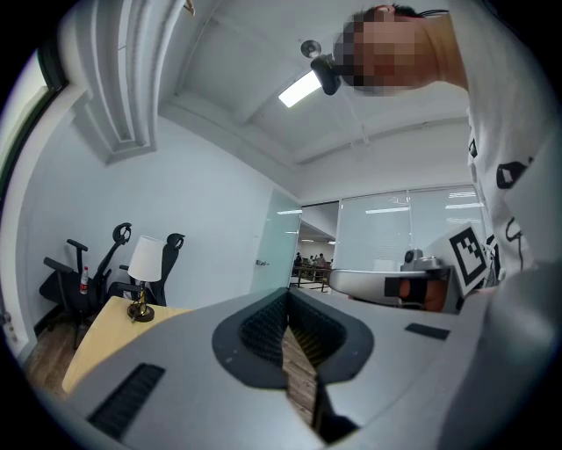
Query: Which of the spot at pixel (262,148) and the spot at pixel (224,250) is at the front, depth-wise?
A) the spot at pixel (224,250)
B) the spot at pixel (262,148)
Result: A) the spot at pixel (224,250)
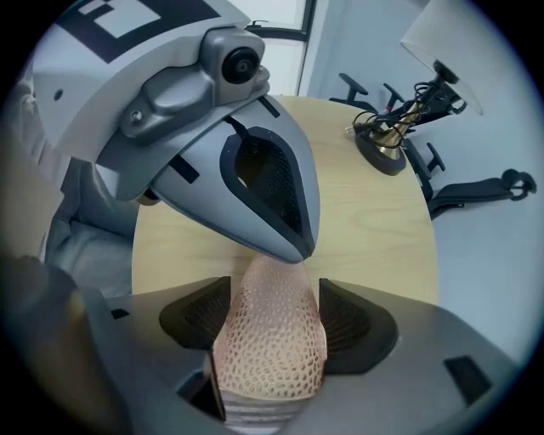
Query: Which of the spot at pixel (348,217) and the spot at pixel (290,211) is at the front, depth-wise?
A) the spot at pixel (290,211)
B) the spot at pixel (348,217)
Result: A) the spot at pixel (290,211)
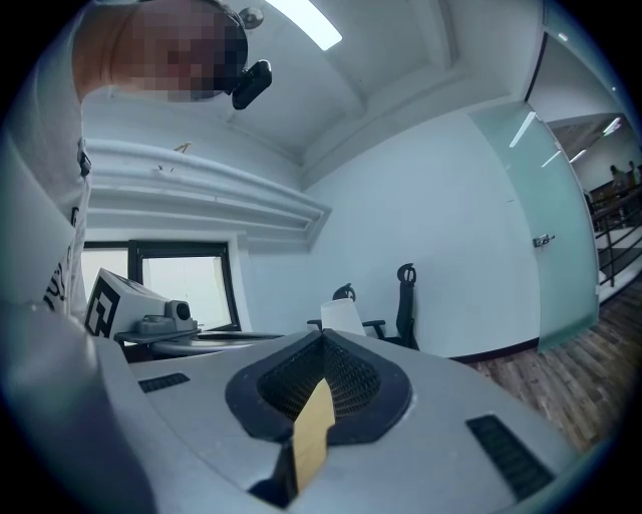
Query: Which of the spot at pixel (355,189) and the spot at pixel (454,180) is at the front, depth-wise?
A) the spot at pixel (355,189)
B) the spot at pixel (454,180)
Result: B) the spot at pixel (454,180)
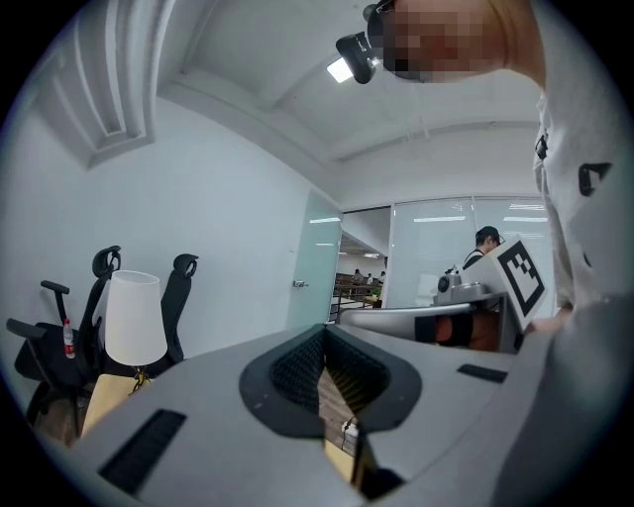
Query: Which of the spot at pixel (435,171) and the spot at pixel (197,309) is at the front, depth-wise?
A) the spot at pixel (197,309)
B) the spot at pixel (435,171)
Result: A) the spot at pixel (197,309)
